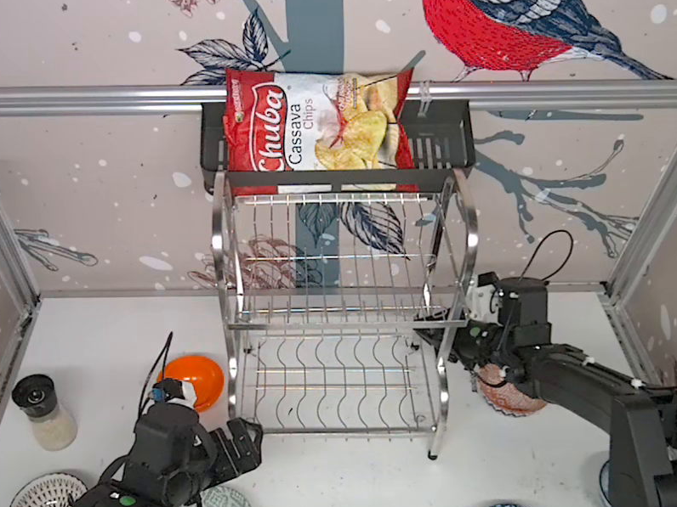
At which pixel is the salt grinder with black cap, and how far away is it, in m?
(36, 395), 0.948 m
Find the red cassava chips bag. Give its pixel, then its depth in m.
(277, 120), 0.908 m
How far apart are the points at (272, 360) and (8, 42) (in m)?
0.635
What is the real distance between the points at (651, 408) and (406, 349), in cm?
54.5
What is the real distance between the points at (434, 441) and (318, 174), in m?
0.449
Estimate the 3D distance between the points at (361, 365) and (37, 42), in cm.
71.1
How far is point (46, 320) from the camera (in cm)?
124.4
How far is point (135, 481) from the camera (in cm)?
65.9
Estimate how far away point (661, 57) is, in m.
0.935
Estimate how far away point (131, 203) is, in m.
1.141
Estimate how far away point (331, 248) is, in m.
1.230
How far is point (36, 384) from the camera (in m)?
0.952
